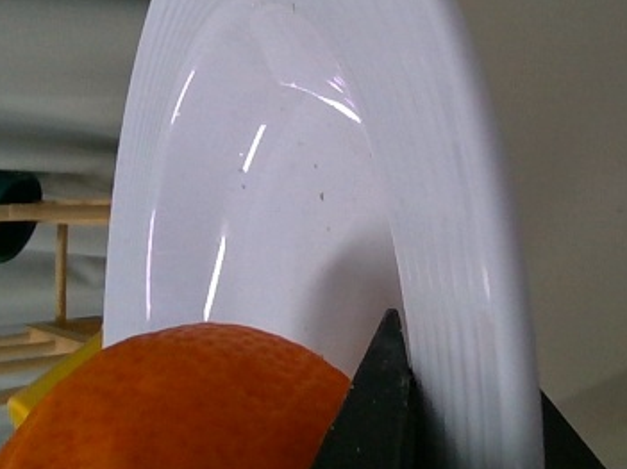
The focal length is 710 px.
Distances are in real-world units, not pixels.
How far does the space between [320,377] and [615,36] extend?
0.318 ft

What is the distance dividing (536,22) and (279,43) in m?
0.066

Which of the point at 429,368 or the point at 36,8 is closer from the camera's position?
the point at 429,368

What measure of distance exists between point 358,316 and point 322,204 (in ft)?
0.095

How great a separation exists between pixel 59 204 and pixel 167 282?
1.026ft

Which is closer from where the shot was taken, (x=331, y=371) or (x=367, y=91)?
(x=367, y=91)

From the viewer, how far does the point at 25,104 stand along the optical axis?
18.37 inches

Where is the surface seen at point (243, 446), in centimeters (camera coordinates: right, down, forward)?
(-1.0, 3.0, 10.5)

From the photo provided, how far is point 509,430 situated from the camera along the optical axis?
0.067 meters

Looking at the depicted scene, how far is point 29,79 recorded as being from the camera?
1.444 ft

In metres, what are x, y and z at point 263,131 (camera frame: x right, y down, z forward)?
(-0.013, -0.028, 0.189)

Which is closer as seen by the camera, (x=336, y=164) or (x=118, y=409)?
(x=118, y=409)

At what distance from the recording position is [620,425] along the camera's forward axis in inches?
5.96

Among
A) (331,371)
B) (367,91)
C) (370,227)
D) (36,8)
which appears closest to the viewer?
(367,91)

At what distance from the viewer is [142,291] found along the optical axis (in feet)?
0.779

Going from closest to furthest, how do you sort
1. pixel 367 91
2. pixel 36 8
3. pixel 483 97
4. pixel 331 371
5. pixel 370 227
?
pixel 483 97 < pixel 367 91 < pixel 331 371 < pixel 370 227 < pixel 36 8

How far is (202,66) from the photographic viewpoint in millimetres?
187

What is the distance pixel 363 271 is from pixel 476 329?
0.085 metres

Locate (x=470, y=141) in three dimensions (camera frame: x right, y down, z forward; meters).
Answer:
(0.015, -0.009, 0.067)

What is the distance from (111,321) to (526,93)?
6.32 inches

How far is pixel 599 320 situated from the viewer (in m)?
0.156

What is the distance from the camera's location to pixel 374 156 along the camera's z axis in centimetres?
9.0

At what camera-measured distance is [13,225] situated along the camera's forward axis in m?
0.599
